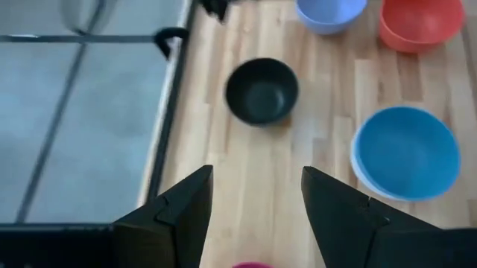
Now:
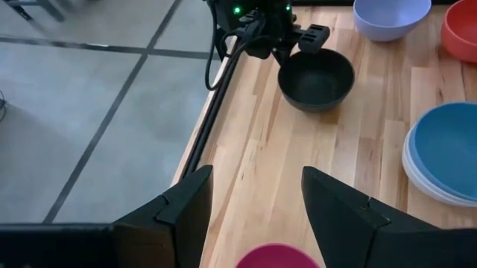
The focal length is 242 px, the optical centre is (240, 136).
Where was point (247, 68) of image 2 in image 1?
[196, 74]
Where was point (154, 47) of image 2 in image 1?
[91, 33]
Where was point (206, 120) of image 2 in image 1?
[161, 138]
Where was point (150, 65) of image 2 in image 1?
[90, 54]
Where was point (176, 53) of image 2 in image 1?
[118, 38]
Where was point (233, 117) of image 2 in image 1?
[189, 131]
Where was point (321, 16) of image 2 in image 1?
[266, 5]
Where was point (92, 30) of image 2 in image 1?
[9, 17]
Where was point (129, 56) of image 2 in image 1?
[64, 47]
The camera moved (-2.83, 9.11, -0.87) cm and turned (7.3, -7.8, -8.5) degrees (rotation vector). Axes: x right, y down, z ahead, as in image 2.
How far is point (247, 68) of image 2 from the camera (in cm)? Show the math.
Same point in image 1: (196, 74)
Lens distortion: small
Corrected for the turn = (196, 74) rotated by (-7.3, 7.8, 8.5) degrees = (237, 103)
Disparity in y = 103 − 68 = 35 px
Pixels from centre = 103 − 136 = -33 px
Depth = (focal length × move down − pixels from centre × move ahead) / disparity = (242 × 9.11 − (-33) × (-0.87)) / 35 = (2204.62 − 28.71) / 35 = 2175.91 / 35 = 62.2 cm
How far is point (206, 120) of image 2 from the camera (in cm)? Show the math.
Same point in image 1: (161, 138)
Lens distortion: small
Corrected for the turn = (161, 138) rotated by (-7.3, 7.8, 8.5) degrees = (194, 159)
Disparity in y = 159 − 120 = 39 px
Pixels from centre = 159 − 136 = 23 px
Depth = (focal length × move down − pixels from centre × move ahead) / disparity = (242 × 9.11 − 23 × (-0.87)) / 39 = (2204.62 − (-20.01)) / 39 = 2224.63 / 39 = 57.0 cm
